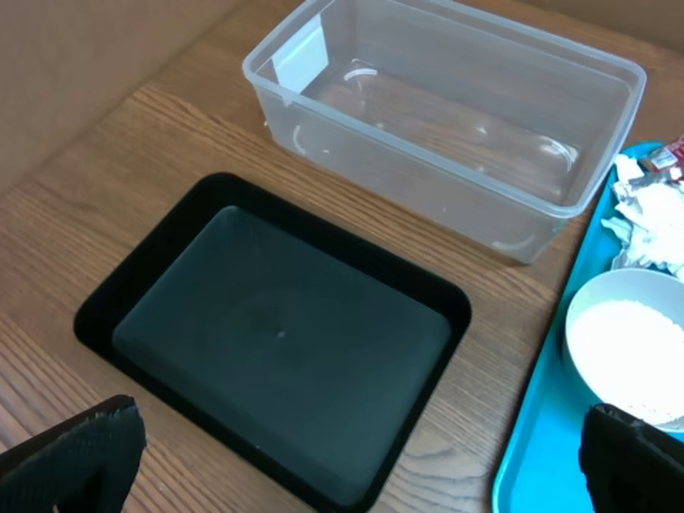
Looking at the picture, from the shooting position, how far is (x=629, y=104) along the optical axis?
1.200 feet

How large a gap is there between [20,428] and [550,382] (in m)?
0.419

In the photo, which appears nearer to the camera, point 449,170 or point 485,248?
point 449,170

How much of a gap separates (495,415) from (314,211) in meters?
0.243

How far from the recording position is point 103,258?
44.4cm

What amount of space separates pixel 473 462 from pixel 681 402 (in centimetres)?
15.8

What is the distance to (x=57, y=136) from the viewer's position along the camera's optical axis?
509 mm

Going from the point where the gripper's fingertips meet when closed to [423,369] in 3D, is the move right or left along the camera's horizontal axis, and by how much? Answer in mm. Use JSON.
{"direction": "right", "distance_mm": 62}

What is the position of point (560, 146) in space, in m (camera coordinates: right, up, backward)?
(0.227, 0.114, -0.467)

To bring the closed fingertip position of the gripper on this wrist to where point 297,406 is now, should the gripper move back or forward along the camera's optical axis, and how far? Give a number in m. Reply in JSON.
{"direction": "forward", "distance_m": 0.266}

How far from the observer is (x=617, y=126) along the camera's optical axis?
0.357 metres

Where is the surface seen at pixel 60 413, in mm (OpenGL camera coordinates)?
(-224, -126, -376)

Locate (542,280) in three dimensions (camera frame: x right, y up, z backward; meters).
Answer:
(0.176, -0.021, -0.398)

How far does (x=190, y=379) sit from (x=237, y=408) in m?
0.047

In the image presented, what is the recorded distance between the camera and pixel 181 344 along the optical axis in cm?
39.5

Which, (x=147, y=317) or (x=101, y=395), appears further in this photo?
(x=147, y=317)

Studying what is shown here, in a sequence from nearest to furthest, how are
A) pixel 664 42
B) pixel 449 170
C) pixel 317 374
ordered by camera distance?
pixel 449 170 → pixel 317 374 → pixel 664 42

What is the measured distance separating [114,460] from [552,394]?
339mm

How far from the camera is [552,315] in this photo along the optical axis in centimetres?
38.2

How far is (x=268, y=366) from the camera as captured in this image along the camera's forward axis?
37.9 centimetres

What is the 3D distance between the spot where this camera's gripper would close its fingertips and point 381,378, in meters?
0.280

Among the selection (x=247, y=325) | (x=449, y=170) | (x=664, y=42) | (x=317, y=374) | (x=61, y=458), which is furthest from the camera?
(x=664, y=42)

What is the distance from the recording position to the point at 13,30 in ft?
1.413

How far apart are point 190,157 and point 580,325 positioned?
0.411 meters

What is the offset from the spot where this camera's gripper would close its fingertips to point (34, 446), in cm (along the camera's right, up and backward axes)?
(-5.0, 0.5, 2.4)

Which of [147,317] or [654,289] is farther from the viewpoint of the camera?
[147,317]

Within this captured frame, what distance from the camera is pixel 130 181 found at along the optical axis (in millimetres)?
489
